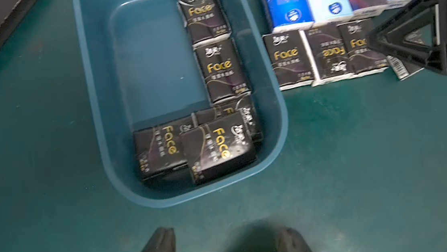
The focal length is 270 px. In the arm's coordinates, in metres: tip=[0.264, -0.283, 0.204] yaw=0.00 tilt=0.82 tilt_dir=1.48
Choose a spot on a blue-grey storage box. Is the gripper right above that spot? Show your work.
Blue-grey storage box: at (95, 67)
Spot straight below the gripper: (209, 214)
Offset right in the image: about -0.110 m
Offset up in the image: about 0.120 m
Image right, in the arm's axes = (cos(yaw), sin(yaw)) = (cos(0.00), sin(0.00)) = (1.000, 0.000)
Image up, in the arm's axes = (-sin(yaw), cos(yaw)) = (0.000, 1.000)
Move = offset right * image right + offset up * image up = -0.110 * (1.000, 0.000) + 0.120 * (0.000, 1.000) = (-0.110, 0.120) m
Goal = tip + move = (0.264, -0.283) + (-0.110, 0.120) = (0.154, -0.163) m
Length of the move = sqrt((-0.110)^2 + 0.120^2) = 0.163 m
Lined up (within 0.02 m)? 0.163 >= 0.02, so no
